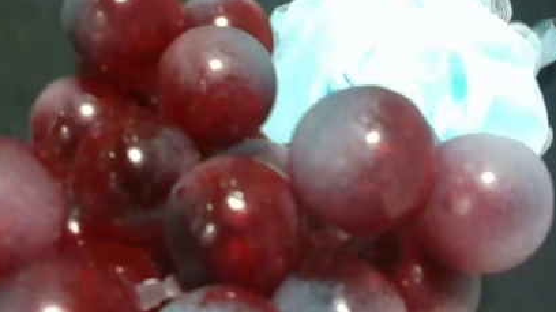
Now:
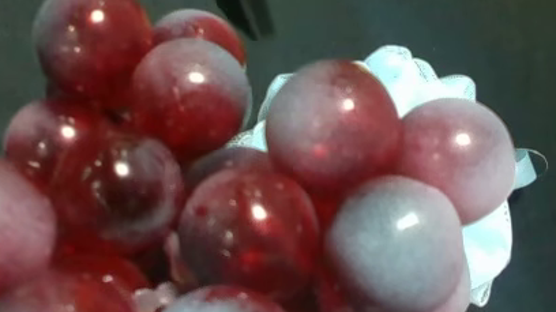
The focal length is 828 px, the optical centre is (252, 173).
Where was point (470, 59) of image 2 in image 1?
out of view
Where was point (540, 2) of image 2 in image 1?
out of view
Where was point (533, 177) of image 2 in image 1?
out of view
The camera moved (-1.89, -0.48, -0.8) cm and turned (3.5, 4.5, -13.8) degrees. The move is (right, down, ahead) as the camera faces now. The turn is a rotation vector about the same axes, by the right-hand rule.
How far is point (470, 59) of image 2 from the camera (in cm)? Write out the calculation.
In image 1: out of view, so can't triangulate
Depth by eye ≈ 49.0 cm
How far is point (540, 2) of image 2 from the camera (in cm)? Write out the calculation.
In image 1: out of view, so can't triangulate
Depth by eye ≈ 50.6 cm
